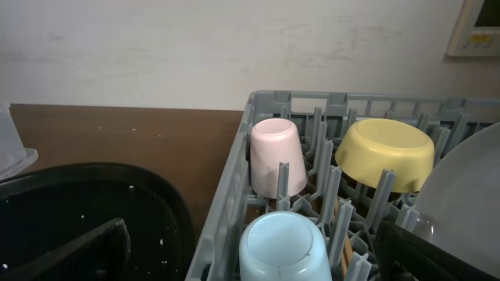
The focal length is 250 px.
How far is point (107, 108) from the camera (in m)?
0.67
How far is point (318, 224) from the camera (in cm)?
29.5
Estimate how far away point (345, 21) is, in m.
0.52
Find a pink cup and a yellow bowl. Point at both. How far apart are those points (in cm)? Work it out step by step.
Pink cup: pixel (275, 143), depth ≈ 29.7 cm
Yellow bowl: pixel (383, 144), depth ≈ 29.3 cm
Difference in the image plane ≈ 12.5 cm
Depth difference = 29.7 - 29.3 = 0.4 cm
Distance = √(difference in the image plane² + depth difference²) = √(12.5² + 0.4²) = 12.5 cm
